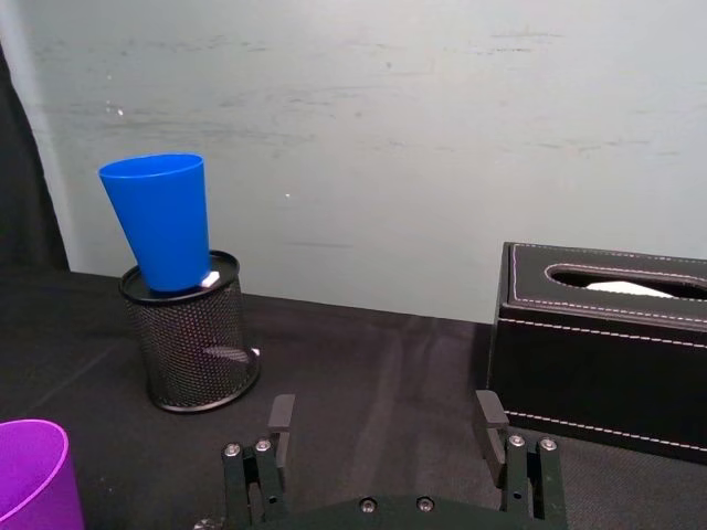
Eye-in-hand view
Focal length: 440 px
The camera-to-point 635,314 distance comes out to 257 mm.
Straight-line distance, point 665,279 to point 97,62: 907 mm.
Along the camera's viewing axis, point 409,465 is 273 mm out.
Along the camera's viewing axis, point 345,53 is 661 mm out.
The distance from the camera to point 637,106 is 591 mm.
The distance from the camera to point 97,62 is 773 mm.
